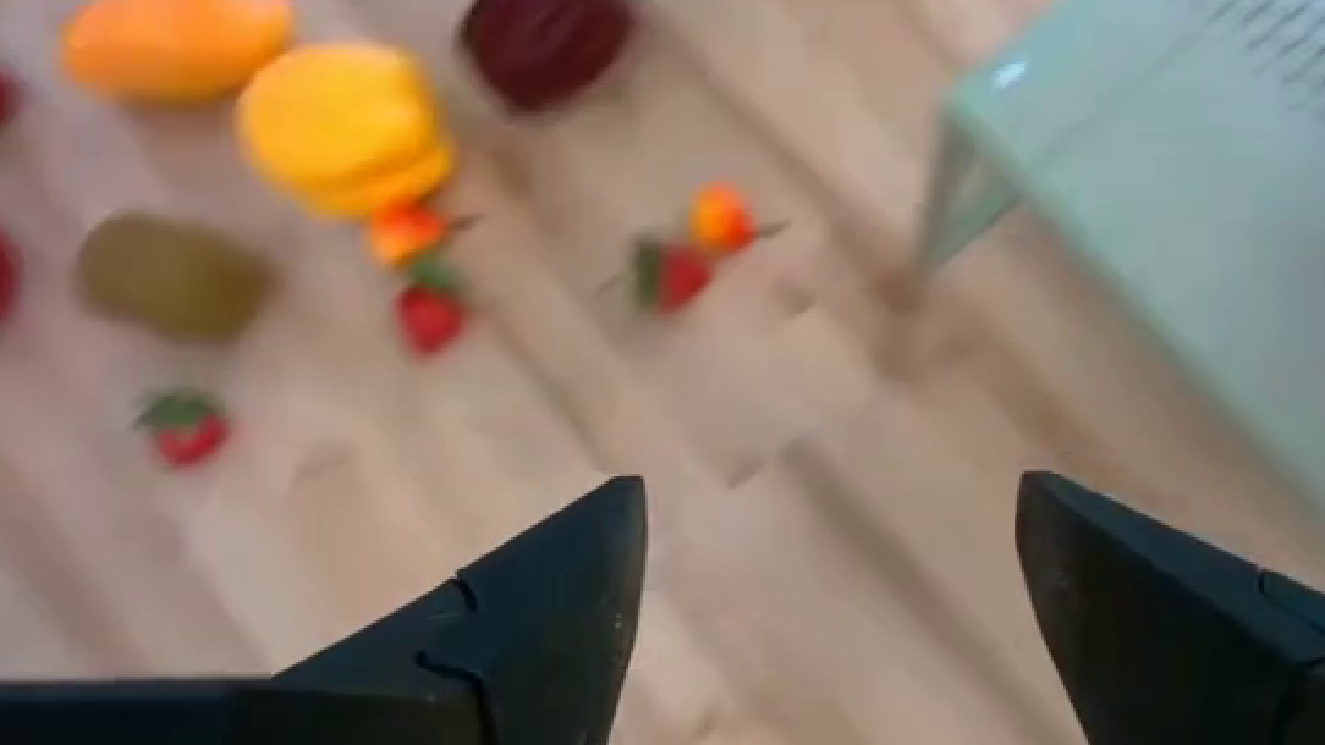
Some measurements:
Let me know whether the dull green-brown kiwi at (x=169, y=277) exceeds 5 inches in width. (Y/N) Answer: N
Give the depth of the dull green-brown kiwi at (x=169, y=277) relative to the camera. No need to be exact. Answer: 36 centimetres
